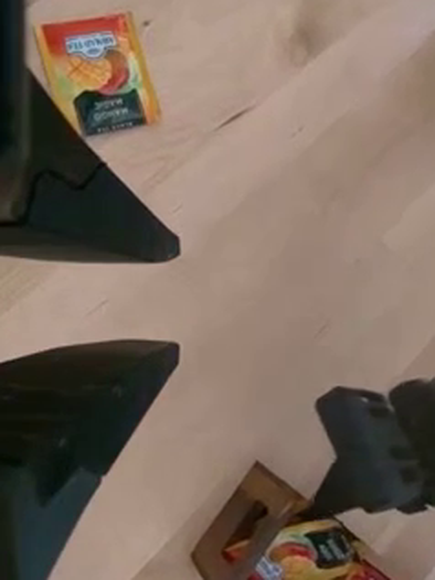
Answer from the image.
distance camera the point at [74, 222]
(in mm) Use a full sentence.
Seen from the camera, the point at [74, 222] lies at a depth of 67 mm.
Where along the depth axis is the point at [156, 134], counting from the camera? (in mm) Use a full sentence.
Seen from the camera, the point at [156, 134] lies at a depth of 407 mm.
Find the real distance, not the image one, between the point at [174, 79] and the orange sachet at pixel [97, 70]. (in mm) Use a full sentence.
The straight-line distance between the point at [174, 79] and the orange sachet at pixel [97, 70] is 53 mm.
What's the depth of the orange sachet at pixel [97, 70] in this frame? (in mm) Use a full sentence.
The orange sachet at pixel [97, 70] appears at a camera distance of 390 mm.
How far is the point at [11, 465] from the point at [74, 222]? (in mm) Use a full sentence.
The estimated distance from the point at [74, 222] to the point at [11, 465] is 27 mm.
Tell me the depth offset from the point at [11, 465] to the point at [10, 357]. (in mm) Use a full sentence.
The difference in camera distance, the point at [10, 357] minus the point at [11, 465], is 316 mm.
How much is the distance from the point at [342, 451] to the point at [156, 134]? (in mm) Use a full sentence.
Taking depth into account, the point at [342, 451] and the point at [156, 134] are 245 mm apart.
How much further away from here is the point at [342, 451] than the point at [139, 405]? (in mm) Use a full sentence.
Seen from the camera, the point at [342, 451] lies further off than the point at [139, 405] by about 183 mm.
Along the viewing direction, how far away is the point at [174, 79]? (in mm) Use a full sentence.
The point at [174, 79] is at a depth of 410 mm.
